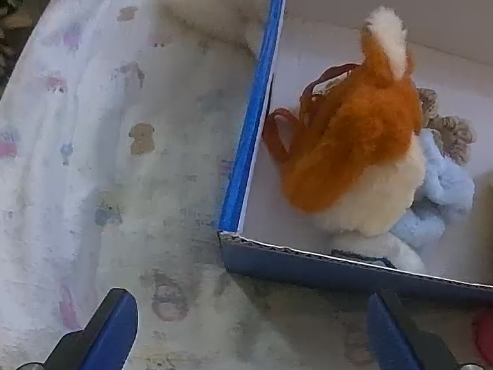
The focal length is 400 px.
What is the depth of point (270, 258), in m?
0.160
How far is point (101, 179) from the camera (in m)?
0.260
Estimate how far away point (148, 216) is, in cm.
25.1
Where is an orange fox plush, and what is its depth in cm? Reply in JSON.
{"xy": [353, 164], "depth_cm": 17.9}
